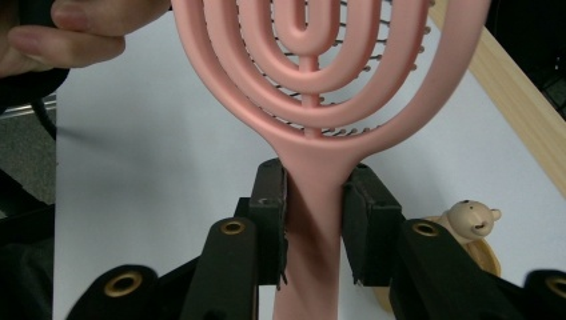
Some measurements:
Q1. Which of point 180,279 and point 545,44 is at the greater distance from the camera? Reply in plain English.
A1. Point 545,44 lies farther out.

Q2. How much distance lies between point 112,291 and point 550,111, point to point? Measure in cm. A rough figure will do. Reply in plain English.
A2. ~47 cm

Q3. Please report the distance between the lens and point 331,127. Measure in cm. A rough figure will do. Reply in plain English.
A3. Roughly 8 cm from the viewpoint.

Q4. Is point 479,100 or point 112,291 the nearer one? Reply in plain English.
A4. Point 112,291 is in front.

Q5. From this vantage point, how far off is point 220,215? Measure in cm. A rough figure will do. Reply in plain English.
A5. Roughly 28 cm.

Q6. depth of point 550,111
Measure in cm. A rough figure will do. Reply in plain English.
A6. 35 cm, roughly.

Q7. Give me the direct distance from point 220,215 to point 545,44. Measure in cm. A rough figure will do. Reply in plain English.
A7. About 139 cm apart.

